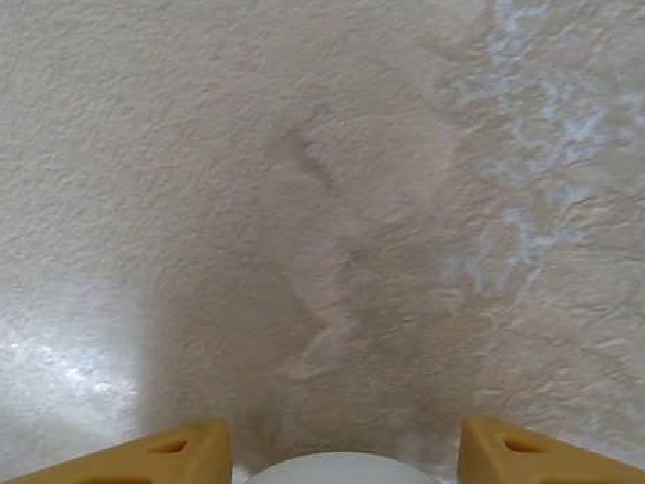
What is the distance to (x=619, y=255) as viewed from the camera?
0.293ft

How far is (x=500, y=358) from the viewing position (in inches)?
3.68

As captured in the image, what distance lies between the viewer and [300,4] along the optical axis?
8.1 centimetres

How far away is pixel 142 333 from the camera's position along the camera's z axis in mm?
93

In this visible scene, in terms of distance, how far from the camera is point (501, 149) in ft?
0.28

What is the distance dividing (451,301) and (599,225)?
0.03 meters

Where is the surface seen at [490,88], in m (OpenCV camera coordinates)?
(0.026, -0.024, 0.083)

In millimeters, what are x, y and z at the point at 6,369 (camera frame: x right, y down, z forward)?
(-54, 22, 94)

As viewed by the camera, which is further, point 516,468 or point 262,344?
point 262,344

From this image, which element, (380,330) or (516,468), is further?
(380,330)

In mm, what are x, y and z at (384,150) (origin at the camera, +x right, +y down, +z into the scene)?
(10, -14, 86)

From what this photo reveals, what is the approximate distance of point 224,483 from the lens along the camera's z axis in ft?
0.28

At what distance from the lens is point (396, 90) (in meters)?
0.08

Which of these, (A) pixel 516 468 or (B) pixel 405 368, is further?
(B) pixel 405 368

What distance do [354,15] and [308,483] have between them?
6.7 centimetres

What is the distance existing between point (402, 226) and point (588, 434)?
2.06 inches

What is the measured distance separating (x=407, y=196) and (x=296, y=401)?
40mm

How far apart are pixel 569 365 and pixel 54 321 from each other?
8.8 centimetres

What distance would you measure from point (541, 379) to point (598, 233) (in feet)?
0.09

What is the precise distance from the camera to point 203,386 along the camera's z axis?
0.10 m

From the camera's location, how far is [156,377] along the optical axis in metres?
0.10
